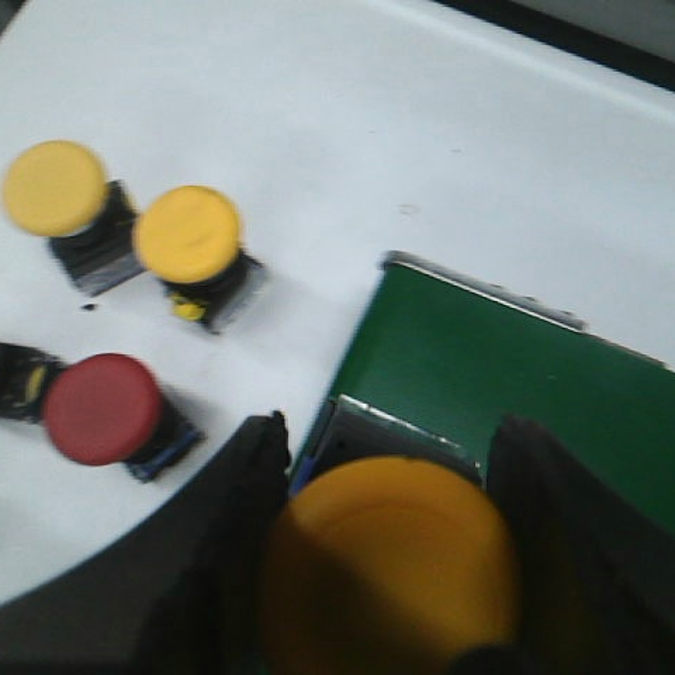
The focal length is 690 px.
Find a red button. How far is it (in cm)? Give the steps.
Pixel: (104, 404)
Edge pixels: (79, 362), (127, 458)
Size in pixels = sqrt((127 - 79)**2 + (458 - 362)**2) = 107 px
Actual size ~ 3.7 cm
Distance from the camera = focal length * actual size / size in pixels = 690 * 3.7 / 107 = 23.9 cm
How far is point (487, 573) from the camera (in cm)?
9.5
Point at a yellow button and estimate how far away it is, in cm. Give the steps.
Pixel: (55, 183)
Edge pixels: (2, 188), (107, 188)
Size in pixels = 107 - 2 = 105 px
Actual size ~ 3.7 cm
Distance from the camera = focal length * actual size / size in pixels = 690 * 3.7 / 105 = 24.3 cm
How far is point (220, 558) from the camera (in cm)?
8.3
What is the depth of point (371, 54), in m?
0.37
